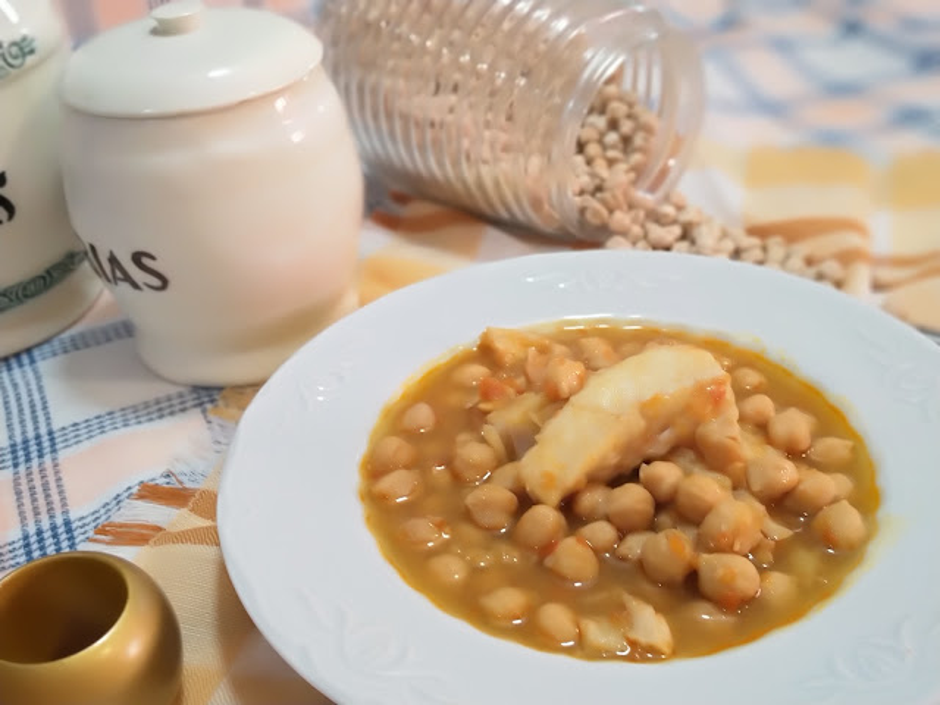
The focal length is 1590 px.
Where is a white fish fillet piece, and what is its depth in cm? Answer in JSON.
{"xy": [627, 419], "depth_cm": 43.6}
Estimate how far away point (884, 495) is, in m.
0.430
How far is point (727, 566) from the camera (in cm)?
40.9
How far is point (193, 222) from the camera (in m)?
0.503
